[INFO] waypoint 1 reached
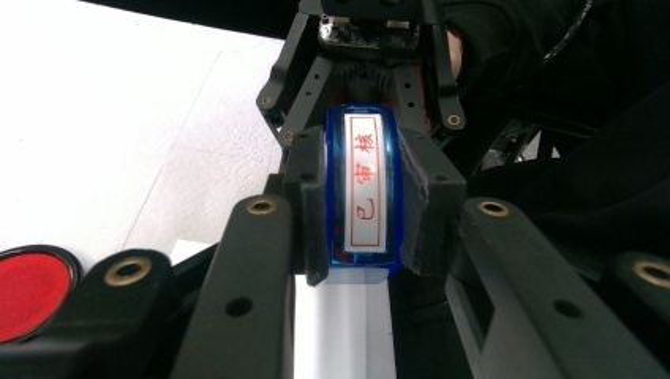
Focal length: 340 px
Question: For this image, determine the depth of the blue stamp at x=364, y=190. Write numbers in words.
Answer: ten centimetres

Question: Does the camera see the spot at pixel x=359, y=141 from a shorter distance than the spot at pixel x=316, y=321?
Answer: yes

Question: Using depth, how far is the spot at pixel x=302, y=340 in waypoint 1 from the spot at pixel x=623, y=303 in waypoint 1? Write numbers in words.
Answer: twenty centimetres

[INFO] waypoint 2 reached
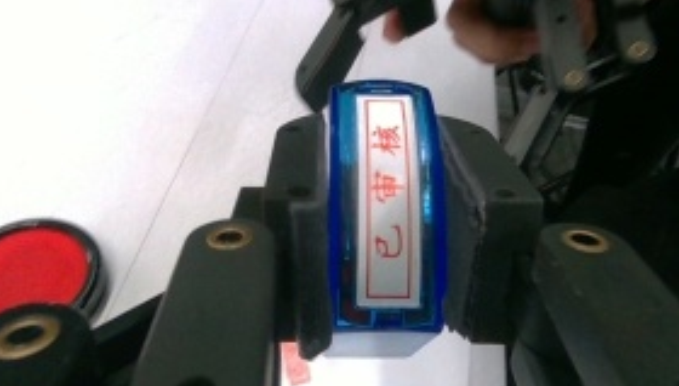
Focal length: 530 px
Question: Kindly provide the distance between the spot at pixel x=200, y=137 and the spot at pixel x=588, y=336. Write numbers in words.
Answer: thirty centimetres

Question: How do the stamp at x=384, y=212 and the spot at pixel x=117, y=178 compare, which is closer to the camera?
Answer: the stamp at x=384, y=212

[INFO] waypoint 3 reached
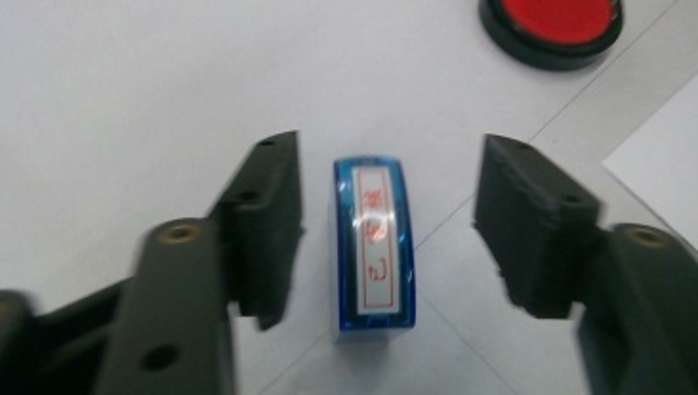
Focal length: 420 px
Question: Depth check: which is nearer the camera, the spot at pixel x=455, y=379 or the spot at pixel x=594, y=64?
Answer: the spot at pixel x=455, y=379

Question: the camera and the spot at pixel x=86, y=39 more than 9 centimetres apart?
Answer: yes

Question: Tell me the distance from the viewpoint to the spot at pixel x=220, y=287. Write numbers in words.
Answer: six centimetres

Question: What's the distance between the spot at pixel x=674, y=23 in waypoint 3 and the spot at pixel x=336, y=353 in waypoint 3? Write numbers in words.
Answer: twenty-four centimetres

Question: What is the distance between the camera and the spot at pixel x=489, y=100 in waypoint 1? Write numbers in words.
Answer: thirty-five centimetres

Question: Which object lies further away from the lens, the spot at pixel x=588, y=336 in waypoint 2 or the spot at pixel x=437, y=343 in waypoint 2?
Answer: the spot at pixel x=437, y=343 in waypoint 2

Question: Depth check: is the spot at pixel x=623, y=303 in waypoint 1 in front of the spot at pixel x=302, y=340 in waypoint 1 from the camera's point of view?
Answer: yes

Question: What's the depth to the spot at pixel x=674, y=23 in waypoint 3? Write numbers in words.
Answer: twenty-one centimetres

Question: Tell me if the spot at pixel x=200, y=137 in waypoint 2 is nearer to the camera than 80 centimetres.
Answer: yes

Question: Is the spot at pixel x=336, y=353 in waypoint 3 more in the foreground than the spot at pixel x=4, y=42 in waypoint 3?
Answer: yes

